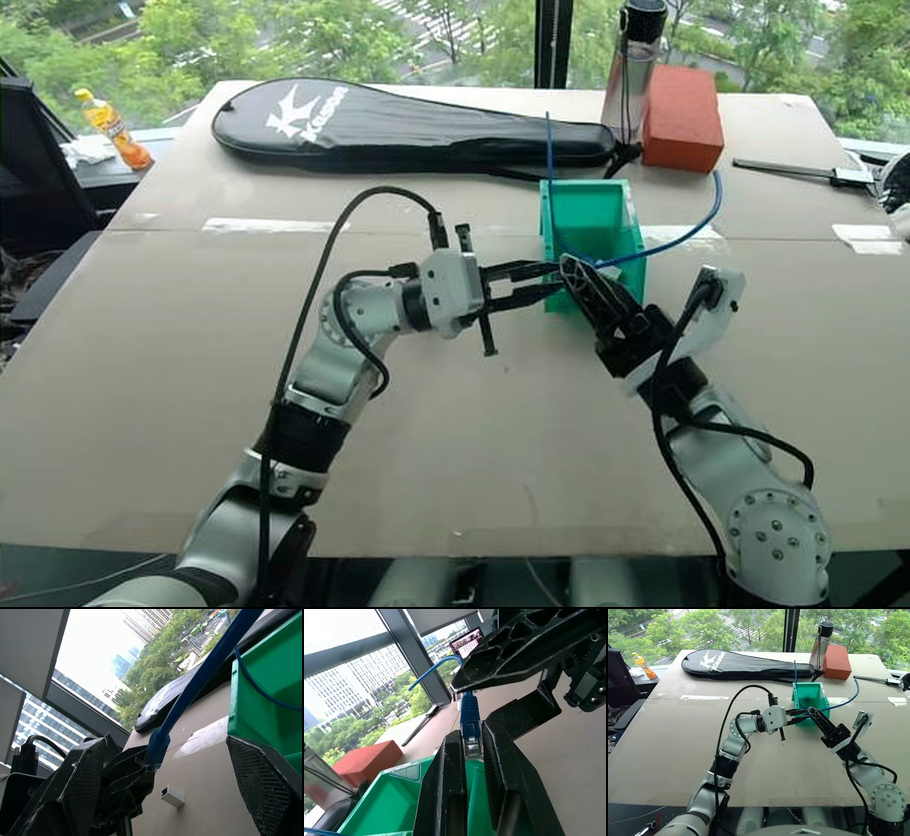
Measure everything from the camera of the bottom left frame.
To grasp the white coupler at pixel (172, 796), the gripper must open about 2.5 cm.
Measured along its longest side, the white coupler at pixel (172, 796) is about 4.3 cm.
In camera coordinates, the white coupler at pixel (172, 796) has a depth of 30.7 cm.
